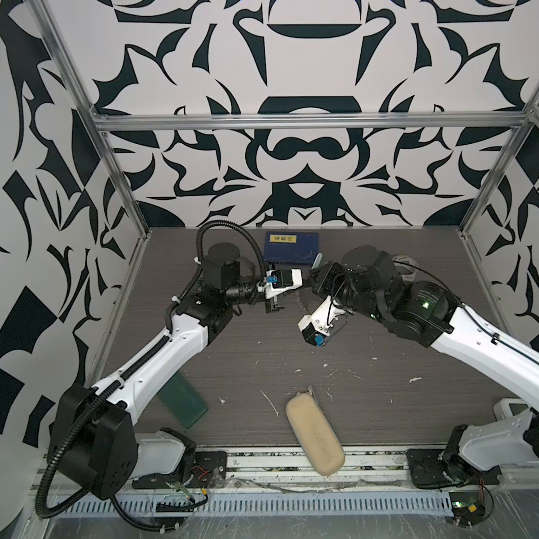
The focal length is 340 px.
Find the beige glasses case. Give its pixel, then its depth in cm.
(315, 433), 76.6 cm
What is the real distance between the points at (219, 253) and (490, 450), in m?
0.572
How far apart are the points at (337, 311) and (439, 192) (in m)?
0.766
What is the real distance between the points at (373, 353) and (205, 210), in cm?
74.5
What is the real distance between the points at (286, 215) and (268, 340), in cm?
47.9
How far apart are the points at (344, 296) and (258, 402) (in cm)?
44.3
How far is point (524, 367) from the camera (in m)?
0.425
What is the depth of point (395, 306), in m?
0.502
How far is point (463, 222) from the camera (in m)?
1.257
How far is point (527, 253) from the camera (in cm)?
95.6
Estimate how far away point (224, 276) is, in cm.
59.9
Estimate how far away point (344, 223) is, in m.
1.272
